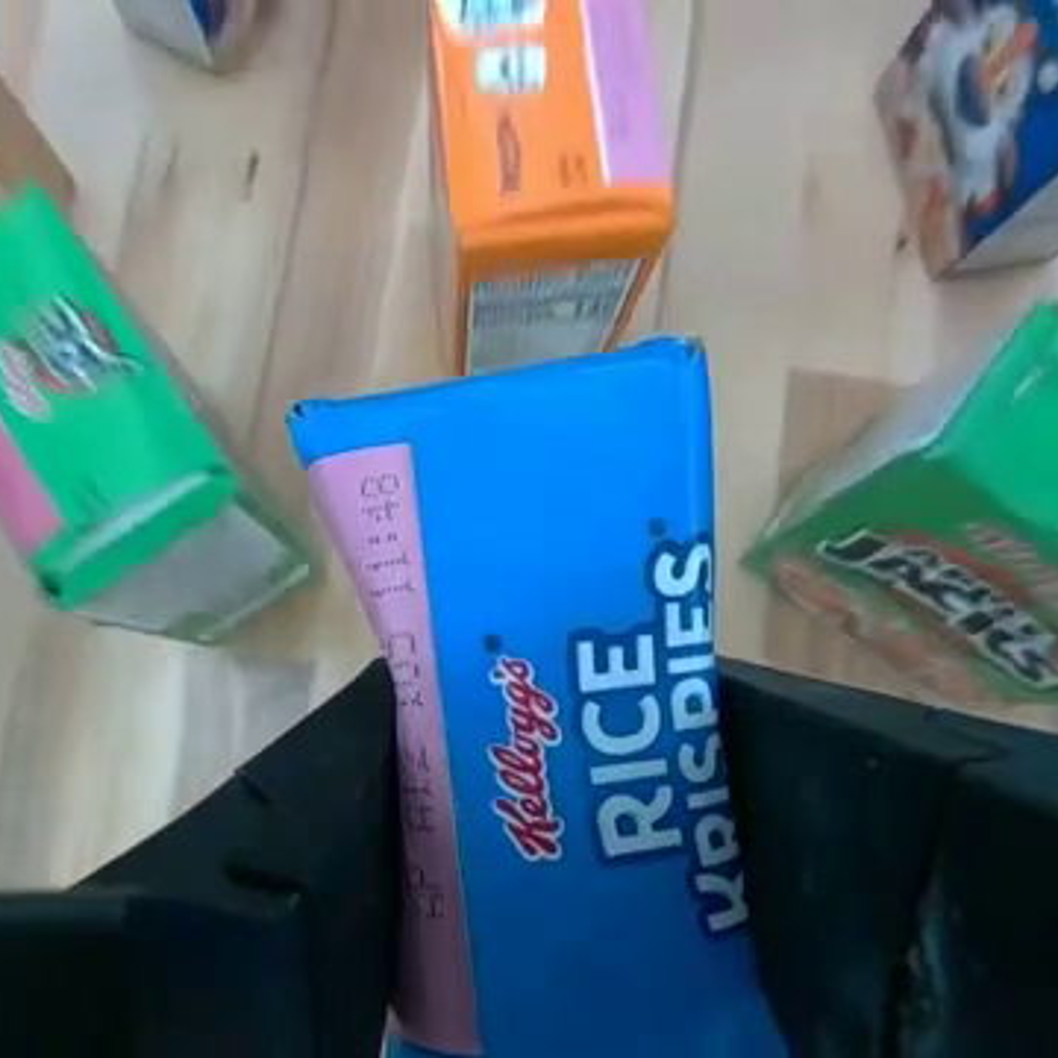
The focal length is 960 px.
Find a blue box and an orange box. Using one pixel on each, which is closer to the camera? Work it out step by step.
Blue box: pixel (512, 486), depth ≈ 8.6 cm
Orange box: pixel (551, 130), depth ≈ 19.2 cm
Compare the depths: 8.6 < 19.2
Answer: blue box
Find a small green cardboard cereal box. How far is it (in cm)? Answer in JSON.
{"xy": [160, 548], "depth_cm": 17.6}
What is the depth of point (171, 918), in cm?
4.0
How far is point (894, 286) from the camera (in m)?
0.315
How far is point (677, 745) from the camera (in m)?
0.087
